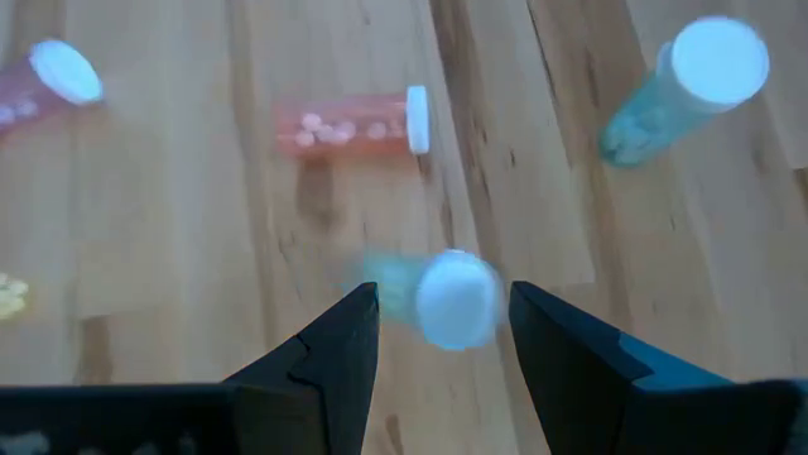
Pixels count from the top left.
In this picture, the small bottle located at (711, 73) is left of the gripper or right? right
The pink bottle located at (362, 124) sideways from the fingers: how far? Give it in metres. Leave out the unit. Use signs: + is left. 0.033
If the end effector travels 0.05 m straight along where it's pointed, does it stop short of the pink bottle located at (362, 124)? yes
find the forward offset of the small bottle located at (711, 73) from the fingertips along the approach axis
Give it in metres. Leave out the unit. 0.026
For the tool to point directly at the pink bottle located at (362, 124), does it move up or down in the camera picture? up
